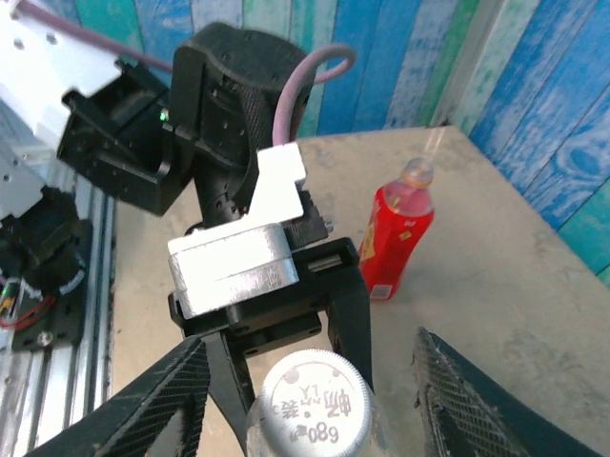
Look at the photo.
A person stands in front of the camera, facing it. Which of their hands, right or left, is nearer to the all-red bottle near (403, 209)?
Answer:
left
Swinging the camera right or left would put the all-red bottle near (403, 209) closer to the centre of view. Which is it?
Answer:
right
